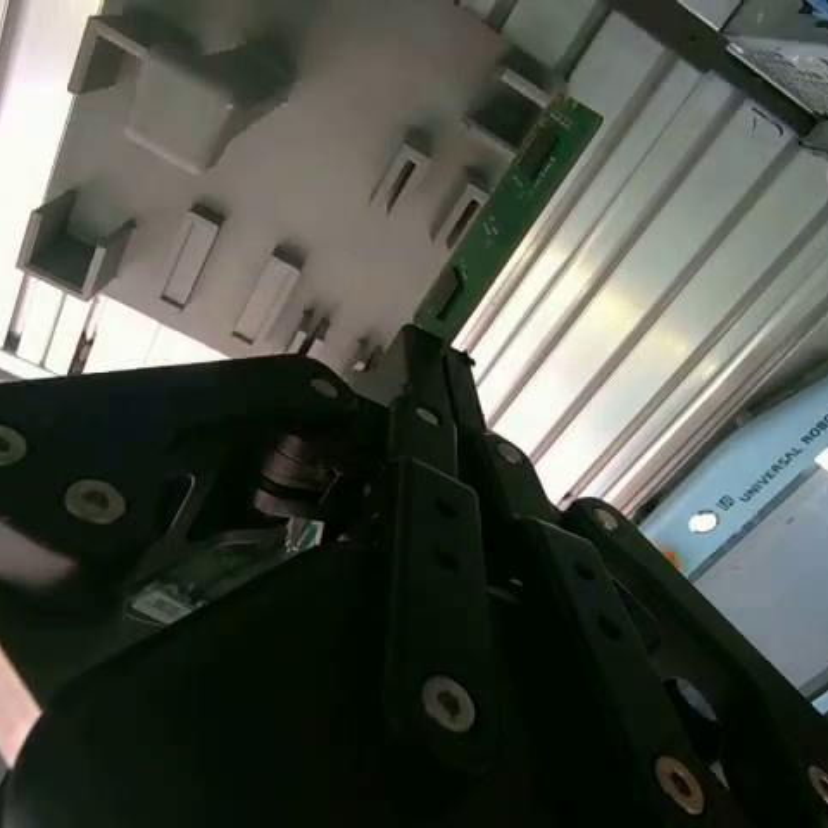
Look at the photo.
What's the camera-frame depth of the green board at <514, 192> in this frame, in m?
0.174
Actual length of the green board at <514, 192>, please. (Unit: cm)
6.6
